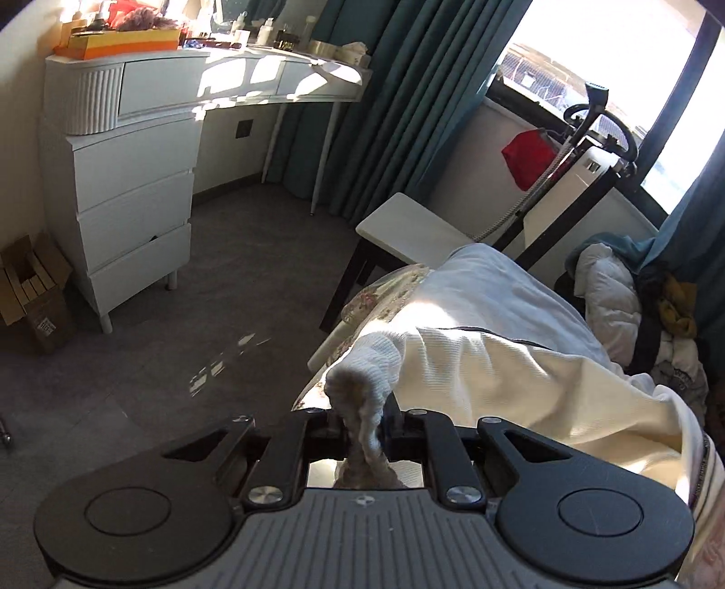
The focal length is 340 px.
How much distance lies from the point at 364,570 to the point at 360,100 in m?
1.607

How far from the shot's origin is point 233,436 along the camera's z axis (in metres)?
0.081

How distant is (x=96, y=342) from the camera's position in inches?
32.15

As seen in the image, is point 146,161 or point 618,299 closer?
point 146,161

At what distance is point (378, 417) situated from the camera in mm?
105

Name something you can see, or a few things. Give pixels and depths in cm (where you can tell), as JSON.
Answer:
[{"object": "floral sheet", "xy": [385, 295]}, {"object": "white dresser", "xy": [132, 217], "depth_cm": 68.1}]

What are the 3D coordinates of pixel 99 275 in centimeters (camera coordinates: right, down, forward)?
(-69.9, -11.2, 67.6)

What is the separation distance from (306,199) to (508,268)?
1.473 m

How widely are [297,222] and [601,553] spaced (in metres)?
1.678

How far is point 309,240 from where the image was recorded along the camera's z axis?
5.012 ft

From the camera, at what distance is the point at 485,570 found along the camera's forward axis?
40mm

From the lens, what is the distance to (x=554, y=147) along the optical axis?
102.3 centimetres

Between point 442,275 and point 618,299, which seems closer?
point 442,275

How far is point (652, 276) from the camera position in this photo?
954 mm

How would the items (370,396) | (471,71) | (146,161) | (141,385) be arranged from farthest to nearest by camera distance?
(471,71) → (141,385) → (146,161) → (370,396)

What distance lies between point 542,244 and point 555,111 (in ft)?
3.153

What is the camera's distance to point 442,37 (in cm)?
107.0

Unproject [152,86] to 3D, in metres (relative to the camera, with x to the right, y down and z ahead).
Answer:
(-0.457, -0.492, 0.482)
